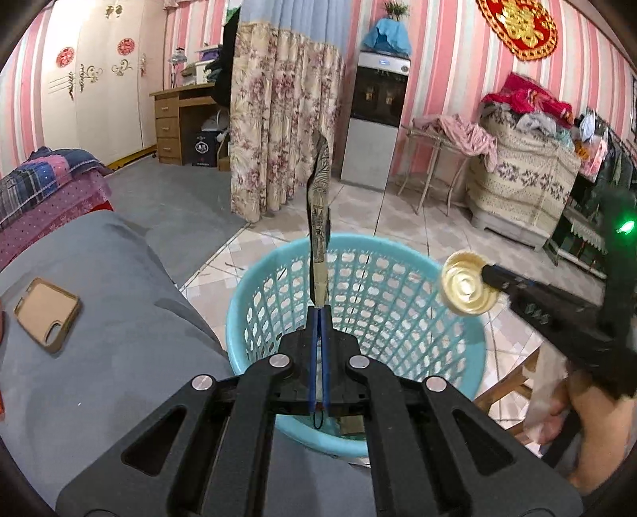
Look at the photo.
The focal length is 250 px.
Along the optical axis, what's the offset from the grey bed cover located at (120, 358) to the spot at pixel (424, 67)?
a. 1.2 m
b. 0.5 m
c. 0.7 m
d. 0.3 m
Answer:
a. 1.2 m
What's the distance to the spot at pixel (152, 206) from the camera position?
a. 2.1 m
b. 1.3 m
Answer:
b. 1.3 m
Looking at this photo, what's the depth of the spot at pixel (489, 165)?
a. 0.7 m
b. 1.2 m
Answer:
b. 1.2 m
Which of the two, the spot at pixel (355, 130) or the flat snack wrapper located at (319, 223), is further from the camera?
a. the spot at pixel (355, 130)
b. the flat snack wrapper located at (319, 223)
Answer:
a. the spot at pixel (355, 130)
Compared with the spot at pixel (288, 355), is the spot at pixel (499, 249) farther from the camera?
a. No
b. Yes
Answer:
b. Yes
Work out how far the spot at pixel (205, 97) is from the camera's viewpoint.
a. 0.3 m
b. 1.5 m
c. 0.2 m
d. 0.7 m
Answer:
b. 1.5 m
How distant is the grey bed cover located at (120, 358) from the flat snack wrapper located at (319, 223)?
a. 0.3 m
b. 0.5 m
c. 0.2 m
Answer:
c. 0.2 m
